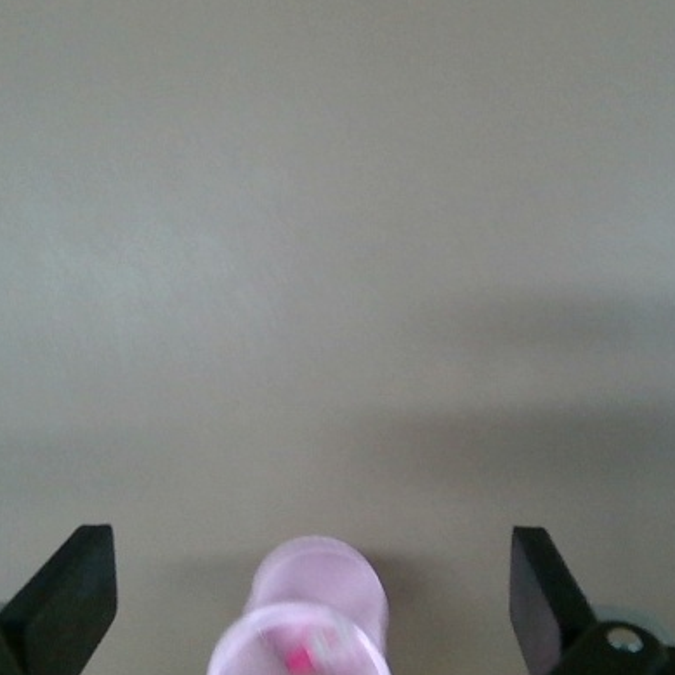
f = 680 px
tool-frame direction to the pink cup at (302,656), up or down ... down
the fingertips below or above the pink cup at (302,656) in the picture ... above
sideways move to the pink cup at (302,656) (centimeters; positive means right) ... -2.2
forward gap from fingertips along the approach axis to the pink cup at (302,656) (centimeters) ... 22.6
